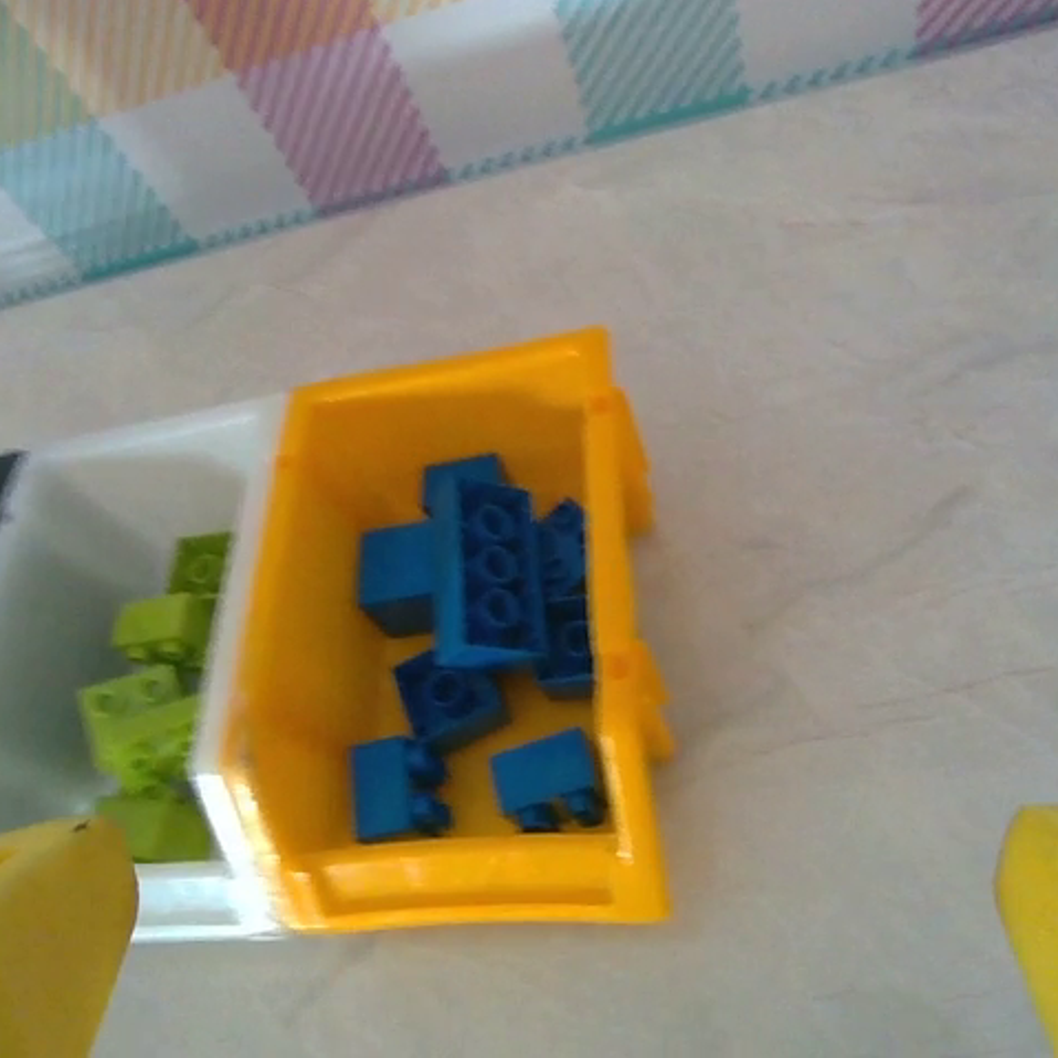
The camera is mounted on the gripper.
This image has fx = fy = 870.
Can you estimate how long the orange-yellow bin located at (542, 405) is? (Unit: millimetres)
180mm.
What distance is the orange-yellow bin located at (542, 405) from the camera at? (Unit: millimetres)
307mm.
Could you tell me how far apart the white container located at (96, 511) and the lime green studded plastic brick located at (197, 566) really are? (Unit: millimetres)
50mm.
